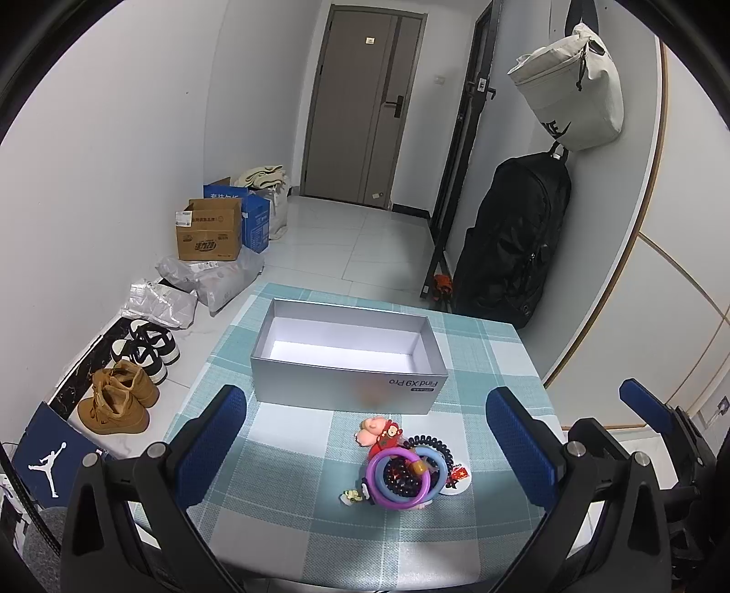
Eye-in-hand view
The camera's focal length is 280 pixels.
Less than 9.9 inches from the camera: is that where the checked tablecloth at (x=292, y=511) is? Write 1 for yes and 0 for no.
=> 1
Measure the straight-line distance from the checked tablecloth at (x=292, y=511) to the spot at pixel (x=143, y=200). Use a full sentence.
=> The direct distance between the checked tablecloth at (x=292, y=511) and the spot at pixel (x=143, y=200) works out to 42 inches.
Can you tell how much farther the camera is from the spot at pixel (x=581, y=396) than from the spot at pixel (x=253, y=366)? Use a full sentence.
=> Along the depth axis, the spot at pixel (x=581, y=396) lies beyond the spot at pixel (x=253, y=366) by 12 inches.
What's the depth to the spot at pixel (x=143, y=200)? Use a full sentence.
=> The z-distance from the camera to the spot at pixel (x=143, y=200) is 28 inches.
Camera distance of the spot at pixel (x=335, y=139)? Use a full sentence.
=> Looking through the camera, the spot at pixel (x=335, y=139) is about 84 inches away.
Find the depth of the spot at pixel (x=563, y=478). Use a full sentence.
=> In camera coordinates, the spot at pixel (x=563, y=478) has a depth of 2 inches.
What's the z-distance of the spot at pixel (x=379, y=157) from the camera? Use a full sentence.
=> From the lens, the spot at pixel (x=379, y=157) is about 87 inches away.
